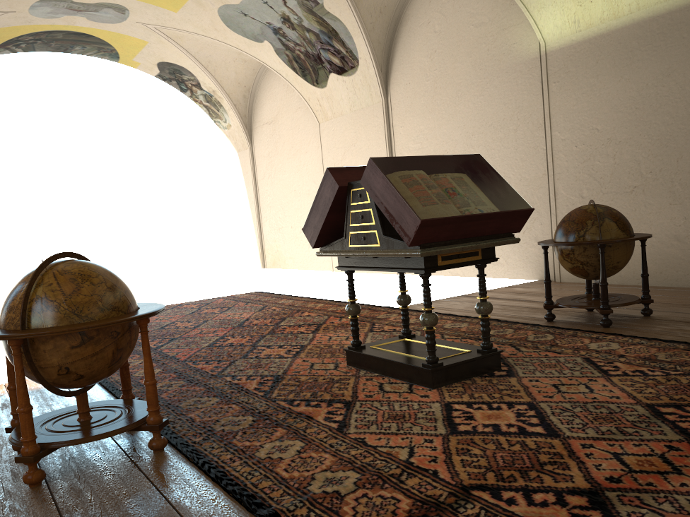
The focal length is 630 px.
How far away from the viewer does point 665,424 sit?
390 cm

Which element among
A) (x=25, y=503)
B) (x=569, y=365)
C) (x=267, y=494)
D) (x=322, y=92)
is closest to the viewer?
(x=267, y=494)

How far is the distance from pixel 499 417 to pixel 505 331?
9.81ft

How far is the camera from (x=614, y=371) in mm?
5188

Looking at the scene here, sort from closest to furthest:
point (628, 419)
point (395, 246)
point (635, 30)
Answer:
point (628, 419) < point (395, 246) < point (635, 30)

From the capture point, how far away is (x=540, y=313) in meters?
8.25

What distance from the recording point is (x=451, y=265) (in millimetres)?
5198

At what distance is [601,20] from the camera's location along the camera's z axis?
32.8ft

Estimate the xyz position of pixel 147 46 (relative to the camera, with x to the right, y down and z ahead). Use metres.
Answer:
(-5.97, -6.39, 19.08)

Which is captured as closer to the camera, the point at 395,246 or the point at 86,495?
the point at 86,495

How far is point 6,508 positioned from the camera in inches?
143

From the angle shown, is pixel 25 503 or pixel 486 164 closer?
pixel 25 503

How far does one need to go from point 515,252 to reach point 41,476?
32.4ft

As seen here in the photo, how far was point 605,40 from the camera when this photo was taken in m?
9.99

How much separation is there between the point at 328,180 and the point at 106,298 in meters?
2.34

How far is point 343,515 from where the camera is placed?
3.09 m

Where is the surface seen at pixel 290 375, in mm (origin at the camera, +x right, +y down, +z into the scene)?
(-532, 1137, 6070)

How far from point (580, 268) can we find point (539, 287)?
141 inches

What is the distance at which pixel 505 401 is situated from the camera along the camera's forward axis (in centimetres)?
465

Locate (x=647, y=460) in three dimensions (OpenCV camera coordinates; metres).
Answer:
(1.66, 1.11, 3.41)

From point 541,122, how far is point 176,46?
1183 centimetres

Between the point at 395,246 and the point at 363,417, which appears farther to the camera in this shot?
the point at 395,246

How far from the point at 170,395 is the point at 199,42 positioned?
49.4ft
